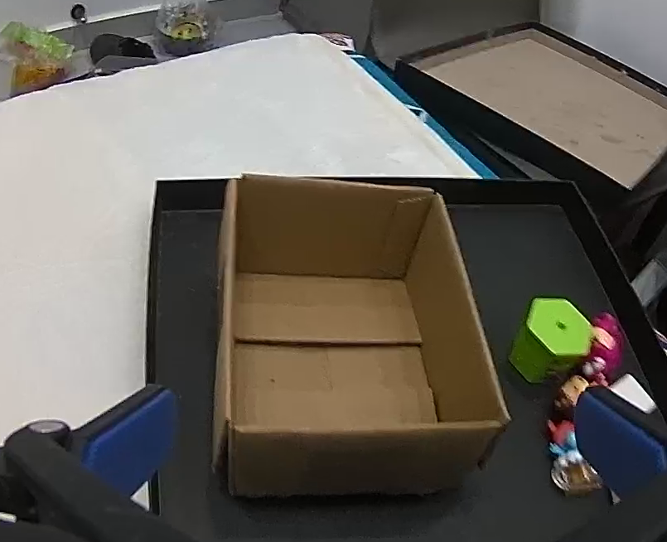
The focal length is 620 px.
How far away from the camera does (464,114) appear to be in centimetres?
73.7

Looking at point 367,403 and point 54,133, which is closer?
point 367,403

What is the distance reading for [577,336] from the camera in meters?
0.45

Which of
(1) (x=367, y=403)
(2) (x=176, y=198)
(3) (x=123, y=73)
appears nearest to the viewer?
(1) (x=367, y=403)

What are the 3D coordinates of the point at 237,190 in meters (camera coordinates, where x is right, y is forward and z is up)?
(-0.068, 0.430, 0.057)

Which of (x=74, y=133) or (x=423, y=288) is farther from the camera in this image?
(x=74, y=133)

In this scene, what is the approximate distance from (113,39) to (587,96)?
1.16m

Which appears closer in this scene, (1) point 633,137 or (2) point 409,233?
(2) point 409,233

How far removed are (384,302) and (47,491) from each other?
0.42m

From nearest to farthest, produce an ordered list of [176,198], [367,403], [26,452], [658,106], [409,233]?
1. [26,452]
2. [367,403]
3. [409,233]
4. [176,198]
5. [658,106]

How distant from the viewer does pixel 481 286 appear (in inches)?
20.83

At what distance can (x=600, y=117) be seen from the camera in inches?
32.67

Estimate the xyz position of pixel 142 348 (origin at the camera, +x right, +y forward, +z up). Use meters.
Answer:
(-0.141, 0.438, -0.057)

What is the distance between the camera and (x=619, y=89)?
36.35 inches

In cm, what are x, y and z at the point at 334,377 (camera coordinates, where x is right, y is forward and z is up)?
(0.0, 43.4, -7.6)

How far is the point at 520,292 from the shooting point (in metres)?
0.53

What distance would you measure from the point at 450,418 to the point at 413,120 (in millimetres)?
387

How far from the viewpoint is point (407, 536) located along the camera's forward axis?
0.37 m

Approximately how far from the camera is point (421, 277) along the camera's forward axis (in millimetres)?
466

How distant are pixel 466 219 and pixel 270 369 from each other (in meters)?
0.26

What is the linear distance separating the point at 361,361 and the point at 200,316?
0.13 meters

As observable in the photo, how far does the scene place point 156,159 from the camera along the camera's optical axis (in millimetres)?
578

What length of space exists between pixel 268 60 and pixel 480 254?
37.2 cm
